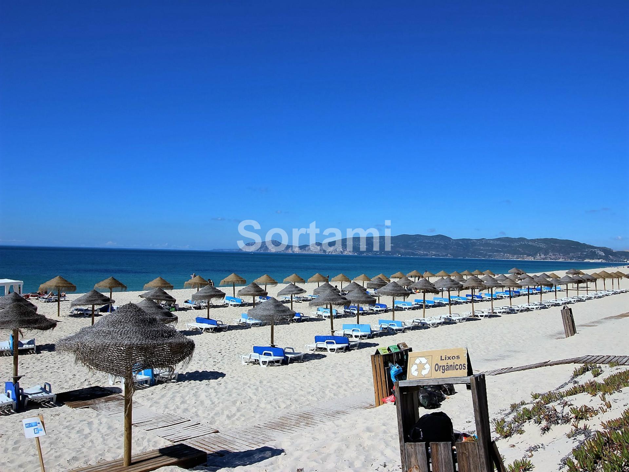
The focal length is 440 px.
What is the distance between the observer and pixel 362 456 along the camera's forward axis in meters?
5.11

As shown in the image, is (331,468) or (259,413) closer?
(331,468)

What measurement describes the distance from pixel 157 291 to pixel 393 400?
13157 mm

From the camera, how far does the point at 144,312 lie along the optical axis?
17.6 ft

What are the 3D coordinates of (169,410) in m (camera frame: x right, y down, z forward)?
(-2.45, 2.95, 7.43)

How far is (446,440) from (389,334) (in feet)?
40.4

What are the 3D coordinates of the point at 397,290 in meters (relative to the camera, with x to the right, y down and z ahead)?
(3.39, 2.23, 17.83)

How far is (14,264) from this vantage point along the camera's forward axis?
70.3m

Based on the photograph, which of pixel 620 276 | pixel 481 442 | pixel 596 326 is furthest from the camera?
pixel 620 276

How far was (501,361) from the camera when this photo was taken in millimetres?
10812

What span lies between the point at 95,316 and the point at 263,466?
16431 mm

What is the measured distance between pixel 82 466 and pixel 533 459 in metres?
4.97

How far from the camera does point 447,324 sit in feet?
60.7

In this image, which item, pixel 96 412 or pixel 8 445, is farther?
pixel 96 412

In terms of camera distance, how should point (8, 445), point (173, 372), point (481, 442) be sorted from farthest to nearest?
point (173, 372)
point (8, 445)
point (481, 442)

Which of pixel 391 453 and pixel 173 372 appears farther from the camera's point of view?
pixel 173 372

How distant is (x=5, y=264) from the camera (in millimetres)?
69062

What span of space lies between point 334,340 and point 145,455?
25.6ft

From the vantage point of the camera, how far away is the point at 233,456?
5.58 m

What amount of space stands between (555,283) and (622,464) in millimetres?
29977

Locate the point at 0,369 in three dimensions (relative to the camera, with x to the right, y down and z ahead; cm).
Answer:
(-736, 314, 1027)

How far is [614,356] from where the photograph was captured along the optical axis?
8.00m

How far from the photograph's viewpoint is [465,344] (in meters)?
13.1
